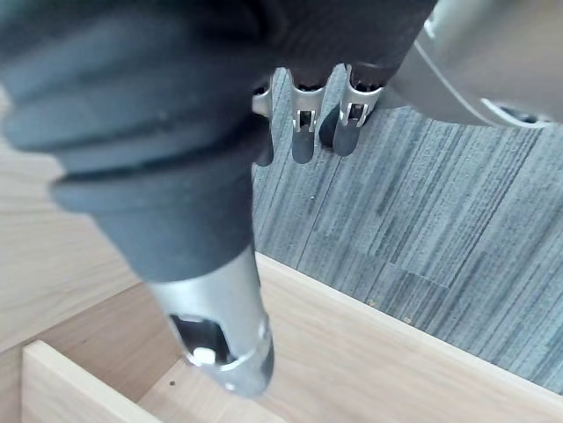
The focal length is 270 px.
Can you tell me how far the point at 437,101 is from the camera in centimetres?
16.5

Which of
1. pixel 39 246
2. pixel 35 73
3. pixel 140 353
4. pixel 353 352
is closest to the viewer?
pixel 35 73

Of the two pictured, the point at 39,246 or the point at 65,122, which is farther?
the point at 39,246

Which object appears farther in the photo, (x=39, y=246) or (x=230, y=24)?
(x=39, y=246)

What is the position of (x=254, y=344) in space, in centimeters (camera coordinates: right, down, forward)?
(-0.5, 3.2, 7.0)

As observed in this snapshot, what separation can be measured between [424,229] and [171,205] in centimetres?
62.7

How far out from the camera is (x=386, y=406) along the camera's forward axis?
591 millimetres

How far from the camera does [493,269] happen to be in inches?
21.37

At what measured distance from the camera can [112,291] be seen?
0.383 meters

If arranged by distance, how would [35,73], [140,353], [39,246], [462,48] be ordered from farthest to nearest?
[140,353]
[39,246]
[462,48]
[35,73]

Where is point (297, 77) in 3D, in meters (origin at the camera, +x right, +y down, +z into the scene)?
(0.011, -0.060, 0.112)

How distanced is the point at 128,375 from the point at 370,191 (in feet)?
1.974

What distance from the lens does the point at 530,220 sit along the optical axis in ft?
1.666

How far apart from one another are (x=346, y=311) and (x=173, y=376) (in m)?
0.456

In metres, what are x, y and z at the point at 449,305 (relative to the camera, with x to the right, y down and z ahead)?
(0.388, 0.184, 0.582)

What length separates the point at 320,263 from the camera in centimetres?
65.2

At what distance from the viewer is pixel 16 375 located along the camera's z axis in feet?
0.942

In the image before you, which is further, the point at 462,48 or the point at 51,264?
the point at 51,264

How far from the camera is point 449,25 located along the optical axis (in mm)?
124

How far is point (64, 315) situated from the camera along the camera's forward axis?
0.323m

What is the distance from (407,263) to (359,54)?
0.613 meters

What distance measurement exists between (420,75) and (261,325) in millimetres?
169

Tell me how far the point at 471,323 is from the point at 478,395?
0.138m
